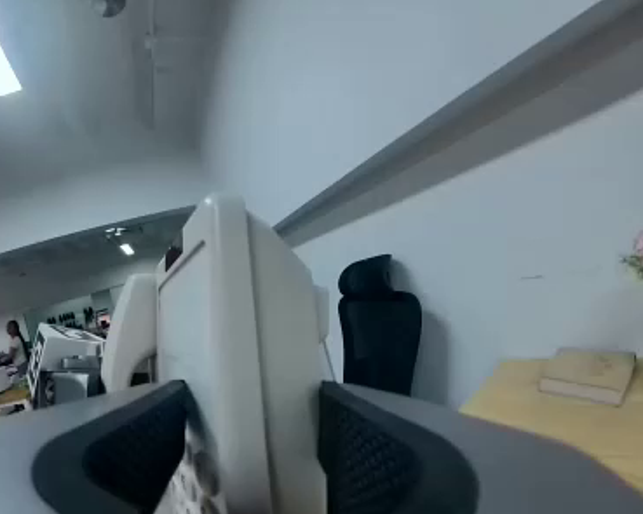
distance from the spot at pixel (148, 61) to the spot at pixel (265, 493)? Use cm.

~288.0 cm

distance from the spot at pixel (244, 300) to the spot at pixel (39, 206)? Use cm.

~354.9 cm

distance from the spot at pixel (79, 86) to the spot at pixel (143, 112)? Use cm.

~86.4 cm

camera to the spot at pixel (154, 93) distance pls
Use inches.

~81.0 in

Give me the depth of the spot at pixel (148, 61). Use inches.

~67.5 in

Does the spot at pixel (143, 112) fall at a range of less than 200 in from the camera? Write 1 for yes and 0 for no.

1

